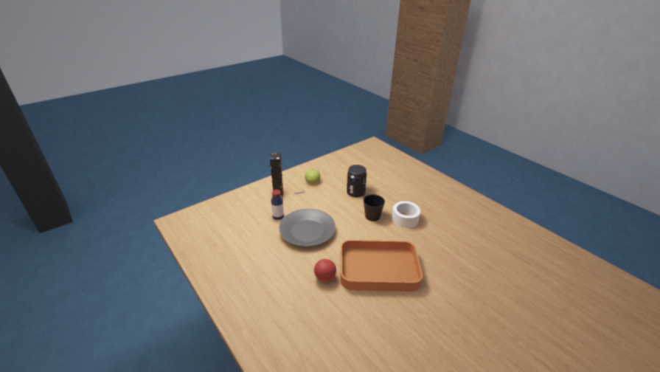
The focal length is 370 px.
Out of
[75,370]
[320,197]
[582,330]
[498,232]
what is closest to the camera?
[582,330]

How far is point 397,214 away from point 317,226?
0.294 m

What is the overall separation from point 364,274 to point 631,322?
751 millimetres

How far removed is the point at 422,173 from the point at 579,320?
2.630 feet

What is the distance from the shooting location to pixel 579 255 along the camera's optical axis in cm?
124.5

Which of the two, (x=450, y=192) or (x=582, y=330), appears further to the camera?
(x=450, y=192)

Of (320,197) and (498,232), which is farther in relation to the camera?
(320,197)

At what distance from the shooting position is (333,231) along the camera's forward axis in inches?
50.91

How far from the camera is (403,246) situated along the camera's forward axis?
1.245 m

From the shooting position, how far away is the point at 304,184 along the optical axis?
1.571 metres

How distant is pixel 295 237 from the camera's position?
50.98 inches

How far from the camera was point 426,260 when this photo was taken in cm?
121.8

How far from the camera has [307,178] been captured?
5.052 feet

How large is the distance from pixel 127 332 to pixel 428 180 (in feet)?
5.490

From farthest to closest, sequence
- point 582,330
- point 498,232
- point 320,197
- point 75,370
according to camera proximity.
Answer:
point 75,370 > point 320,197 > point 498,232 > point 582,330

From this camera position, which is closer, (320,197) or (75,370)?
(320,197)

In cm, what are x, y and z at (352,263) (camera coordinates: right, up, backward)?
(7.4, -25.0, -119.9)

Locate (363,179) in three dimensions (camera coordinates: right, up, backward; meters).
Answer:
(0.130, 0.024, -1.447)

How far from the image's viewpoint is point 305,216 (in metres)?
1.380

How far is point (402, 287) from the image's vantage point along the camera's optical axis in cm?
110.2

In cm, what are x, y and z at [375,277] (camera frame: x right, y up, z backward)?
(14.2, -28.4, -115.2)

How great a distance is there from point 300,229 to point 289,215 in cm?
7.4

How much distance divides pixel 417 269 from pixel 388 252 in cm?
11.3
